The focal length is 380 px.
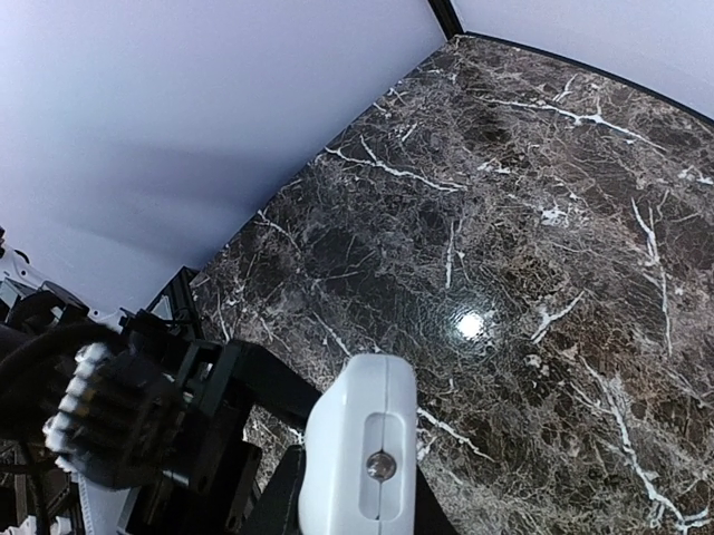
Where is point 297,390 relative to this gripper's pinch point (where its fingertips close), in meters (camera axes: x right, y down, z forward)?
(-0.021, 0.000, 0.063)

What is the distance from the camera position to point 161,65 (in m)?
0.471

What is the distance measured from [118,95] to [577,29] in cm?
68.8

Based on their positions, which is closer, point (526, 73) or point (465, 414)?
point (465, 414)

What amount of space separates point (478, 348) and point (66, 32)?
0.668 meters

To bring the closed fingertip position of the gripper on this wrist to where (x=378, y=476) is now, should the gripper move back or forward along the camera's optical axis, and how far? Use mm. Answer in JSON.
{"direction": "back", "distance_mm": 33}

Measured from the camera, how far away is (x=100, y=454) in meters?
0.071

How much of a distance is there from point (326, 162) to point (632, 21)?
0.518 metres

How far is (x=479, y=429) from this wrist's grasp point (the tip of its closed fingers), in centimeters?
27.0

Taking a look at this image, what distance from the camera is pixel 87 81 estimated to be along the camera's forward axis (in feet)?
1.401

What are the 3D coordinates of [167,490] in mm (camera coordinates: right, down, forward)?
(-76, 94, 131)

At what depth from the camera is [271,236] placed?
0.602m

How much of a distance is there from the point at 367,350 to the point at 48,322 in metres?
0.315

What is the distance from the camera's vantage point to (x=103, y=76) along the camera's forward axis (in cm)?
43.5

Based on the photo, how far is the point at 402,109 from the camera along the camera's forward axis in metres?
0.588

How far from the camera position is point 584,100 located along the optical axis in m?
0.410

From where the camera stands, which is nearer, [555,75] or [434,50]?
[555,75]

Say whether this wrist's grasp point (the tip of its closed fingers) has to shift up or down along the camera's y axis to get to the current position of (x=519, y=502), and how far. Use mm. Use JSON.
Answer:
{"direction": "down", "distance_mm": 148}

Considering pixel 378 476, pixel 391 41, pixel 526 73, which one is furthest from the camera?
pixel 391 41

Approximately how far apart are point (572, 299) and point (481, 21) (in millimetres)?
550

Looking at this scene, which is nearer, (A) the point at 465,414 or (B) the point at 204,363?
(B) the point at 204,363

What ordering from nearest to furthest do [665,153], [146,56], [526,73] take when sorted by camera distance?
[665,153] → [146,56] → [526,73]

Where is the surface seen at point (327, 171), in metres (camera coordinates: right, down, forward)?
(-0.031, -0.159, 0.610)

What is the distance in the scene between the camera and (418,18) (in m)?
0.617

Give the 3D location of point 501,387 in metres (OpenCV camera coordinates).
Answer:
(0.143, 0.110, 0.323)

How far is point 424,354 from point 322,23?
1.770ft

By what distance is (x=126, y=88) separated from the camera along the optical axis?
0.465 m
